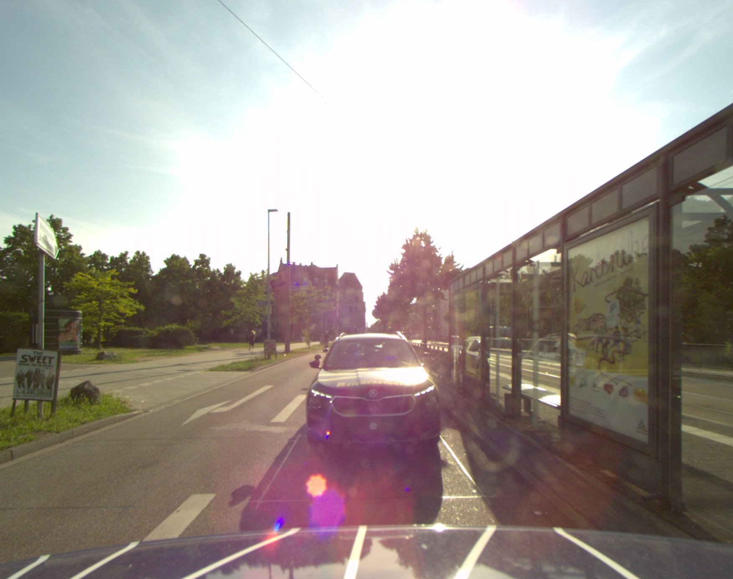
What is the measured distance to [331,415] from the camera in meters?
4.23

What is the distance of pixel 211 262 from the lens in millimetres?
58021

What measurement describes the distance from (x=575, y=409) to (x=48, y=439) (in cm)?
737

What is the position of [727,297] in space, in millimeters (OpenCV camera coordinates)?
(21803, 591, 23302)

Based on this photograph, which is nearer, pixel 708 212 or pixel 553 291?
pixel 708 212

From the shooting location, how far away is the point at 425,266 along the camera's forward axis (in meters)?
14.7

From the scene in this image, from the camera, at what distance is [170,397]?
9.79 m

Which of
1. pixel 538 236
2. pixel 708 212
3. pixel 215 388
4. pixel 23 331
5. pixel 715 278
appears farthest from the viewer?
pixel 715 278

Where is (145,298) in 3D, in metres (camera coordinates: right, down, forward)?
(-28.77, 1.38, 49.44)

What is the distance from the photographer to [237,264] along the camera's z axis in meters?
62.6

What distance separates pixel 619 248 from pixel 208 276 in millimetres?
60681

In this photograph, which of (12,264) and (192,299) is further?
(192,299)

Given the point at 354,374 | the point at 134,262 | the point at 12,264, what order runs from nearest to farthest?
the point at 354,374
the point at 12,264
the point at 134,262

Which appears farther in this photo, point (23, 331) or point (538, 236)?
point (23, 331)

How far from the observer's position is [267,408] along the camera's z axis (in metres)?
8.44

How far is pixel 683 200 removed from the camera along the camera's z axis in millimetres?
2568

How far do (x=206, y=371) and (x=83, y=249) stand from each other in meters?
44.1

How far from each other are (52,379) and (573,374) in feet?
25.6

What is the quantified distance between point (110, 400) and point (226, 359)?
13.9m

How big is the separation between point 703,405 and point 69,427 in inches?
535

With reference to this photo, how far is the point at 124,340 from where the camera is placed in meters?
36.2

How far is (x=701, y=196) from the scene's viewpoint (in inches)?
97.3

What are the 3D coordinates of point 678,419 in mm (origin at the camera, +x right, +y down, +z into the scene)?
(2106, 884, 2492)
